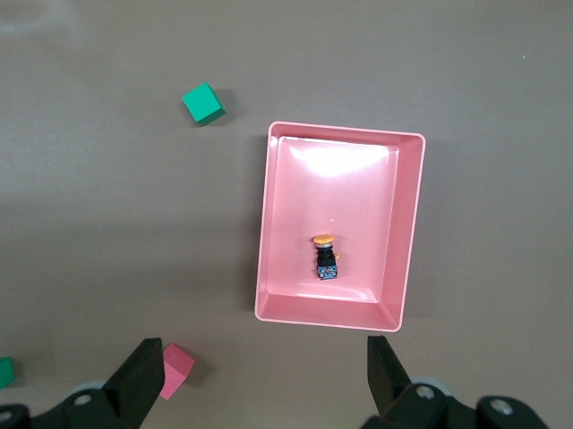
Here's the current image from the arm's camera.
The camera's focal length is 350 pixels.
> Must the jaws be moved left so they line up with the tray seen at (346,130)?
no
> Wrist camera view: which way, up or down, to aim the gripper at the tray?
up
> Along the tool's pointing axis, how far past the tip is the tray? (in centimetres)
39.3 cm
